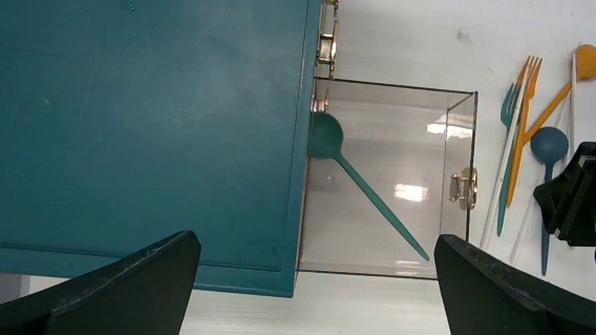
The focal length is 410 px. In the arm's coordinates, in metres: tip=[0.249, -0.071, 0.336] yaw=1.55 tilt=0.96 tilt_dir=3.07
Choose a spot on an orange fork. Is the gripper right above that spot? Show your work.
Orange fork: pixel (526, 100)
Where the gripper would land: (307, 231)
Error right in the picture ≈ 0.258 m
Error up in the picture ≈ 0.157 m
Picture right, in the arm's axes = (cos(yaw), sin(yaw)) = (cos(1.55), sin(1.55)) = (0.021, 1.000)
Picture up, in the arm's axes = (-sin(yaw), cos(yaw)) = (-1.000, 0.021)
Move = error right · picture right + error up · picture up = 0.258 · (0.021, 1.000) + 0.157 · (-1.000, 0.021) = (-0.152, 0.261) m
New position = tip + move = (0.249, -0.071) + (-0.152, 0.261) = (0.097, 0.190) m
Distance to move = √((-0.152)² + 0.261²) = 0.302 m
Lined up (within 0.02 m)? 0.302 ≥ 0.02, so no
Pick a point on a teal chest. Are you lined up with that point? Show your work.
Teal chest: pixel (158, 93)
Where the gripper would land: (307, 231)
Error right in the picture ≈ -0.093 m
Error up in the picture ≈ 0.083 m
Picture right, in the arm's axes = (cos(yaw), sin(yaw)) = (cos(1.55), sin(1.55)) = (0.021, 1.000)
Picture up, in the arm's axes = (-sin(yaw), cos(yaw)) = (-1.000, 0.021)
Move = error right · picture right + error up · picture up = -0.093 · (0.021, 1.000) + 0.083 · (-1.000, 0.021) = (-0.085, -0.091) m
New position = tip + move = (0.249, -0.071) + (-0.085, -0.091) = (0.164, -0.162) m
Distance to move = √((-0.085)² + (-0.091)²) = 0.125 m
Lined up (within 0.02 m)? 0.125 ≥ 0.02, so no
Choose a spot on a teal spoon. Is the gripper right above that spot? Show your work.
Teal spoon: pixel (362, 183)
Where the gripper would land: (307, 231)
Error right in the picture ≈ 0.062 m
Error up in the picture ≈ 0.056 m
Picture right, in the arm's axes = (cos(yaw), sin(yaw)) = (cos(1.55), sin(1.55)) = (0.021, 1.000)
Picture up, in the arm's axes = (-sin(yaw), cos(yaw)) = (-1.000, 0.021)
Move = error right · picture right + error up · picture up = 0.062 · (0.021, 1.000) + 0.056 · (-1.000, 0.021) = (-0.055, 0.063) m
New position = tip + move = (0.249, -0.071) + (-0.055, 0.063) = (0.194, -0.008) m
Distance to move = √((-0.055)² + 0.063²) = 0.084 m
Lined up (within 0.02 m)? 0.084 ≥ 0.02, so no
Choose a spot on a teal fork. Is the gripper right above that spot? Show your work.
Teal fork: pixel (508, 110)
Where the gripper would land: (307, 231)
Error right in the picture ≈ 0.236 m
Error up in the picture ≈ 0.144 m
Picture right, in the arm's axes = (cos(yaw), sin(yaw)) = (cos(1.55), sin(1.55)) = (0.021, 1.000)
Picture up, in the arm's axes = (-sin(yaw), cos(yaw)) = (-1.000, 0.021)
Move = error right · picture right + error up · picture up = 0.236 · (0.021, 1.000) + 0.144 · (-1.000, 0.021) = (-0.139, 0.239) m
New position = tip + move = (0.249, -0.071) + (-0.139, 0.239) = (0.110, 0.168) m
Distance to move = √((-0.139)² + 0.239²) = 0.276 m
Lined up (within 0.02 m)? 0.276 ≥ 0.02, so no
